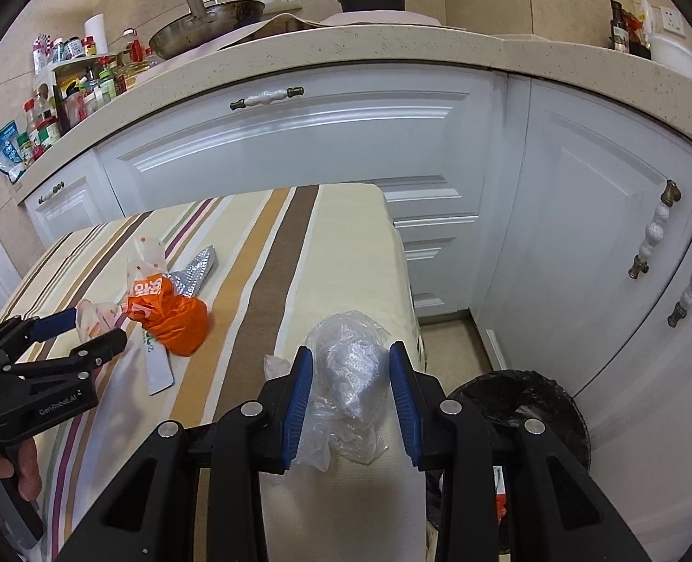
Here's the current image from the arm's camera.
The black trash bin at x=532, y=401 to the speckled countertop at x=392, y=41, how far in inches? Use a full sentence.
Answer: The black trash bin at x=532, y=401 and the speckled countertop at x=392, y=41 are 23.4 inches apart.
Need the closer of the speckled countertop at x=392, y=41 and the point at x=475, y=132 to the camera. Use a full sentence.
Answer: The nearer to the camera, of the speckled countertop at x=392, y=41 and the point at x=475, y=132, is the speckled countertop at x=392, y=41.
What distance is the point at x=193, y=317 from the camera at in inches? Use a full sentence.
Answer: The range from the camera to the point at x=193, y=317 is 6.5 inches.
